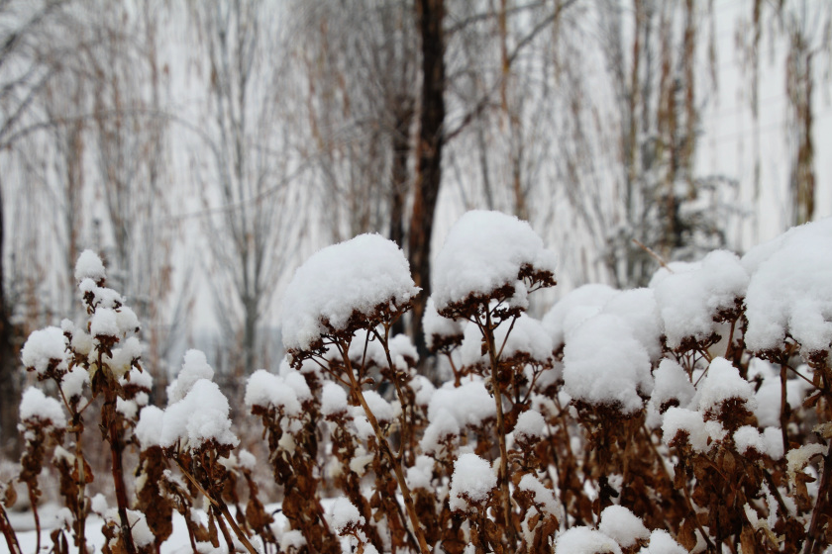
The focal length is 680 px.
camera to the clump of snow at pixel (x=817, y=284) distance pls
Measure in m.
~0.569 metres
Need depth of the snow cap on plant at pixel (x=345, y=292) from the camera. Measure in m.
~0.599 metres
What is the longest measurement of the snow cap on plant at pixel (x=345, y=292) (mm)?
~129 millimetres
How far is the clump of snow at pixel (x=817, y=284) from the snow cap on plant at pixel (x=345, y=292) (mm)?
~399 millimetres
